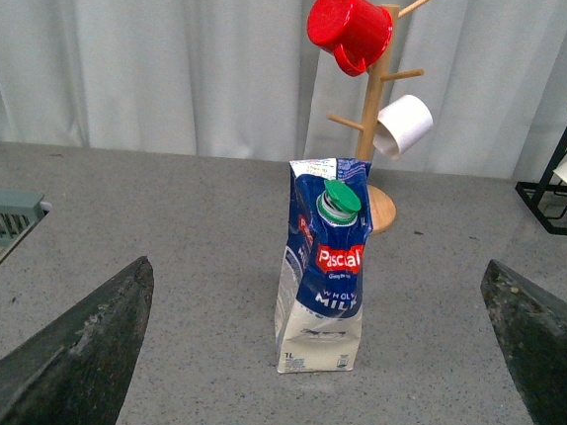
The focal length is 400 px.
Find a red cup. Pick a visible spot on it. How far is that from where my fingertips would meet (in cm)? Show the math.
Where the fingertips would meet: pixel (318, 271), depth ≈ 10.2 cm
Red cup: pixel (348, 26), depth ≈ 40.2 cm
Forward = object depth - fingertip depth = 40.2 - 10.2 = 30.0 cm
Right of the fingertips ≈ 6.1 cm
Down from the fingertips ≈ -19.6 cm
Straight-line distance = √(forward² + right² + down²) = √(30.0² + 6.1² + (-19.6)²) = 36.4 cm
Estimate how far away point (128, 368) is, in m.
0.088
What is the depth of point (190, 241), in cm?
53.0
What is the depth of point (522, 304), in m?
0.085
